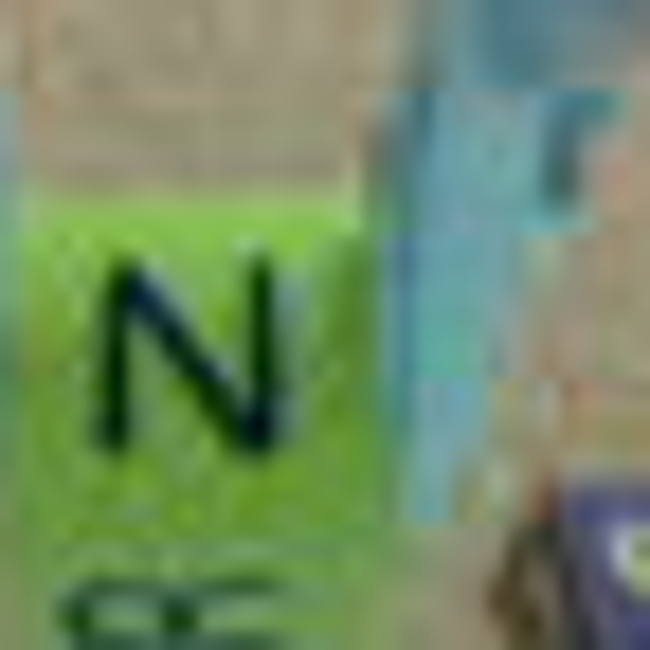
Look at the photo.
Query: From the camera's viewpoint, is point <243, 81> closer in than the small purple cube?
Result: no
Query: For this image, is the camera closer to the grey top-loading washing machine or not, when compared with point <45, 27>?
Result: I don't see any grey top-loading washing machine in this image.
